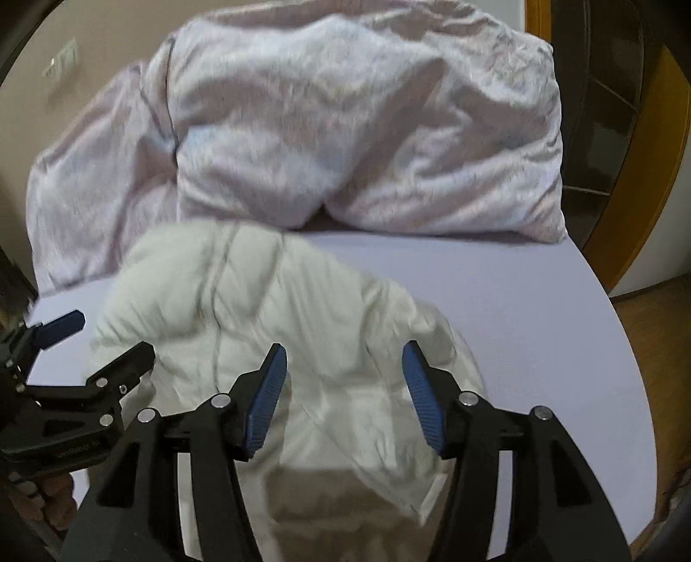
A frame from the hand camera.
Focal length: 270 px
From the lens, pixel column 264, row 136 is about 28 centimetres away.
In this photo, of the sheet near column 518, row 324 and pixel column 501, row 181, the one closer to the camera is the sheet near column 518, row 324.
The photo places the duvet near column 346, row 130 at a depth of 25 centimetres.
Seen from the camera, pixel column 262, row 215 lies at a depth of 32 centimetres.
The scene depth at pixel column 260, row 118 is 27 centimetres.
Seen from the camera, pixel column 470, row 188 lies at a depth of 28 centimetres.
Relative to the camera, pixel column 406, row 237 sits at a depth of 33 centimetres.
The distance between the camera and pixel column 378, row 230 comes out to 33 centimetres.
